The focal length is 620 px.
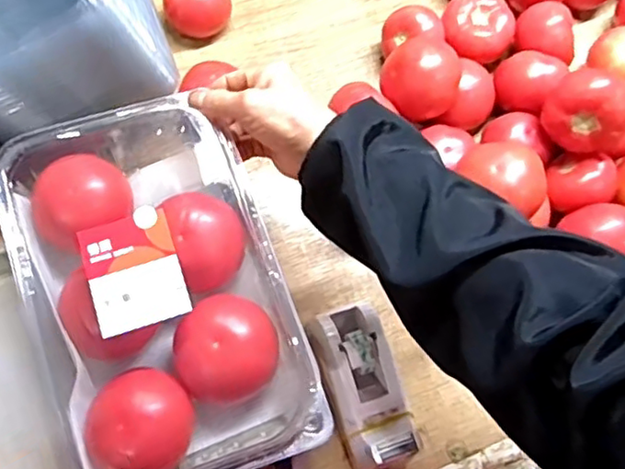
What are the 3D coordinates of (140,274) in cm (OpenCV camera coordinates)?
(-11.7, 2.7, 41.8)

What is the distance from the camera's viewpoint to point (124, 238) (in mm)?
423

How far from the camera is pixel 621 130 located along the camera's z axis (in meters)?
0.586

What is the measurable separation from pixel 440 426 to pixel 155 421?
28.3cm

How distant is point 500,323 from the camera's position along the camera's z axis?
38.1cm

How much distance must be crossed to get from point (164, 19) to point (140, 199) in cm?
28.5

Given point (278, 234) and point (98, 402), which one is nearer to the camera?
point (98, 402)

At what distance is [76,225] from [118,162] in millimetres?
73

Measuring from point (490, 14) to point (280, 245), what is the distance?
335mm

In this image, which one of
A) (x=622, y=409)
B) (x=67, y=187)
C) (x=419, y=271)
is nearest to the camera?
(x=622, y=409)

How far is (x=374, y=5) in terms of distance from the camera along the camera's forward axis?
73.7cm

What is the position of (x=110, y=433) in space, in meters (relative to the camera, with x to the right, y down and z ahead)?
(-0.135, 0.133, 0.414)

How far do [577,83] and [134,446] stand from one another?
19.26 inches

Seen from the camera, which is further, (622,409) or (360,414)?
(360,414)

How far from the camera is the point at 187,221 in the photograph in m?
0.451

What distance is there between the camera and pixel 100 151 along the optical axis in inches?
19.33

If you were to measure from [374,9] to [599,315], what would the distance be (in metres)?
0.502

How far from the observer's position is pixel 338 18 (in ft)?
2.380

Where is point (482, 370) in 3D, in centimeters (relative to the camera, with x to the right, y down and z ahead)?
(10.3, 8.2, 38.9)

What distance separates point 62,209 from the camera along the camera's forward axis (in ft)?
1.464

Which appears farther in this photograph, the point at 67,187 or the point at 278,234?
the point at 278,234

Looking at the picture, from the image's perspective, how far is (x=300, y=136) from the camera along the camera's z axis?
431 mm

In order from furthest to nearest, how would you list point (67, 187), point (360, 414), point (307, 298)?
point (307, 298) → point (360, 414) → point (67, 187)
